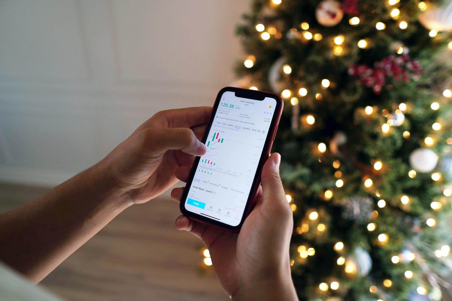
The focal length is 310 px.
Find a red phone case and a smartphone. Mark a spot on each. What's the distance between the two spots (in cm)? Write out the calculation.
Red phone case: at (259, 166), depth ~ 30.1 cm
Smartphone: at (232, 157), depth ~ 31.5 cm
Gap in the image plane ~ 2.8 cm
Depth gap = 31.5 - 30.1 = 1.4 cm
Straight-line distance = sqrt(gap in the image plane**2 + depth gap**2) = sqrt(2.8**2 + 1.4**2) = 3.1 cm
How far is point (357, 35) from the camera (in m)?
0.402
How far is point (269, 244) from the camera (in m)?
0.252
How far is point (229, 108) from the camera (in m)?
0.331
